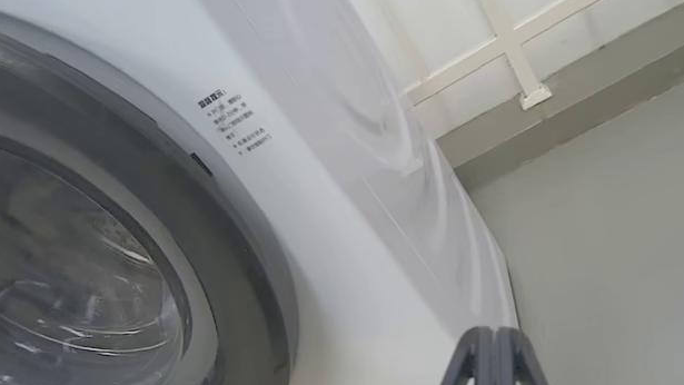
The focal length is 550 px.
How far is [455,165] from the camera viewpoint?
116.5 cm

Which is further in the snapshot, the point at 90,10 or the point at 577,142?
the point at 577,142

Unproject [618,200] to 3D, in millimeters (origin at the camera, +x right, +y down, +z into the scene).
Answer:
(482, 10, 873)

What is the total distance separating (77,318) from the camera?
597mm

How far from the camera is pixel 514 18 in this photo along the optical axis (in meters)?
1.180

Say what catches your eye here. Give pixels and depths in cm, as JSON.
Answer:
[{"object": "white railing", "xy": [517, 36], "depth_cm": 114.2}]

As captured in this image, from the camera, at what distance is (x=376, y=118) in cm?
60.2

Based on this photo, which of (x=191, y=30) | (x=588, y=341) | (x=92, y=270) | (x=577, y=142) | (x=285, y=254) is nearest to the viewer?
(x=191, y=30)

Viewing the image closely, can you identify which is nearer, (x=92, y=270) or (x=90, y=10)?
(x=90, y=10)

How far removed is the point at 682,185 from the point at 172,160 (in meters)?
0.771

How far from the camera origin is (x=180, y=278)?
1.532 ft

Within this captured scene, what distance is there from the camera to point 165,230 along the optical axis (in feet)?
1.455

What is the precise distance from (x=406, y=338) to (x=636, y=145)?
2.493 ft

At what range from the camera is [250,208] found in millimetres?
446

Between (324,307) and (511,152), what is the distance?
2.590ft

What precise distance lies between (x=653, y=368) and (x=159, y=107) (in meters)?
0.562

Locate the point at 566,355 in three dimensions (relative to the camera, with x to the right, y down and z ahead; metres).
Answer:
(0.295, 0.217, 0.658)

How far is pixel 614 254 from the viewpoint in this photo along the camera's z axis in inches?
30.13
